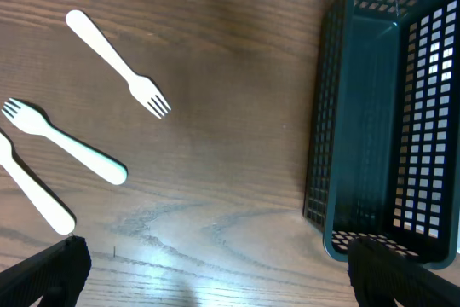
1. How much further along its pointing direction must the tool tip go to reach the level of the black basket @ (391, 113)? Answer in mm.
About 260 mm.
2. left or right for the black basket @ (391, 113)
Right.
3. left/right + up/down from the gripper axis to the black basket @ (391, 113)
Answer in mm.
221 mm to the right; 34 mm down.
